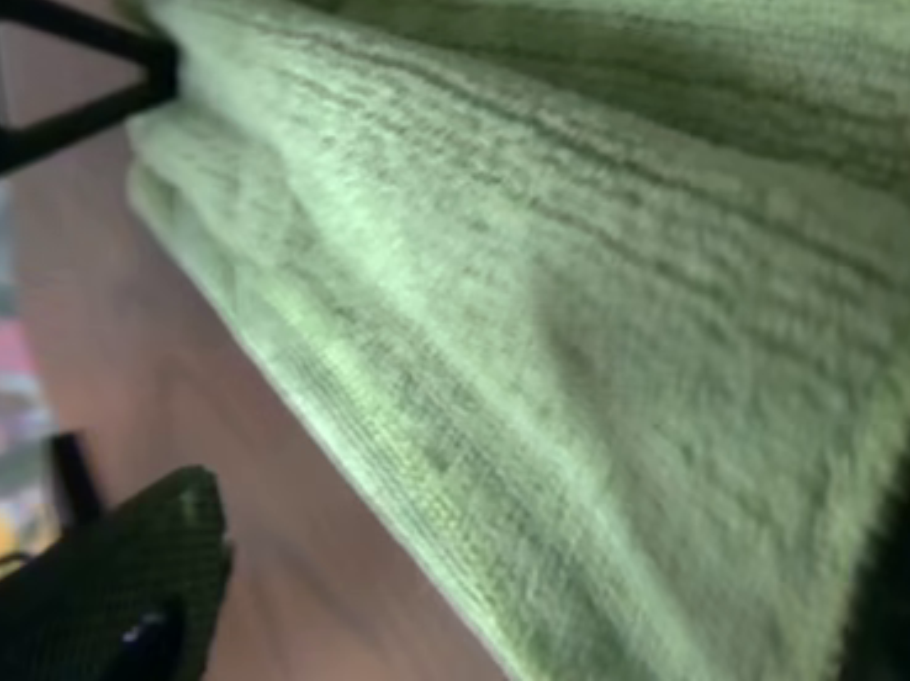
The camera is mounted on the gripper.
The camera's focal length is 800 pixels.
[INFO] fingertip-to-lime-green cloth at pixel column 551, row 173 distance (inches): 1.8
